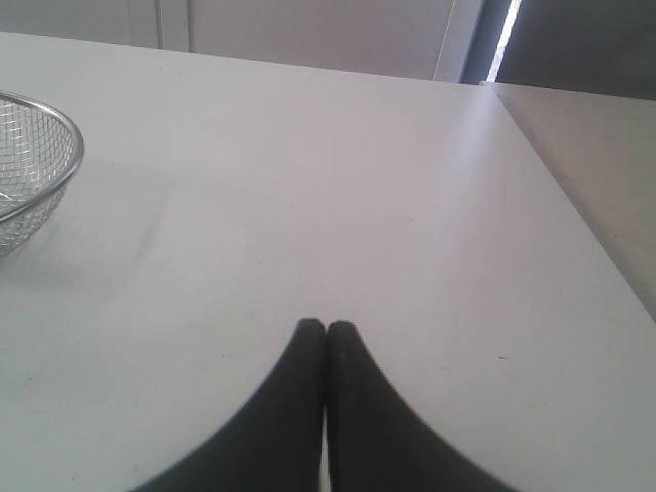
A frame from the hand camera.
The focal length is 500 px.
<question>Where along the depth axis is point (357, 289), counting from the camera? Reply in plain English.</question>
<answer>The camera sees point (357, 289) at a depth of 35.4 cm.</answer>
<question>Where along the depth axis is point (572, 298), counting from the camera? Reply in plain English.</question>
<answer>The camera sees point (572, 298) at a depth of 36.7 cm.</answer>
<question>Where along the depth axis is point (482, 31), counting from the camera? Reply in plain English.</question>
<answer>The camera sees point (482, 31) at a depth of 103.5 cm.</answer>
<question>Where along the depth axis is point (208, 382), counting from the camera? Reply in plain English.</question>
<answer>The camera sees point (208, 382) at a depth of 28.5 cm.</answer>
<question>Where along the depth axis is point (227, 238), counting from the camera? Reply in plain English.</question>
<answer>The camera sees point (227, 238) at a depth of 38.8 cm.</answer>
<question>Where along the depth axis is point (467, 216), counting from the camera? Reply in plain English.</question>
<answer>The camera sees point (467, 216) at a depth of 43.8 cm.</answer>
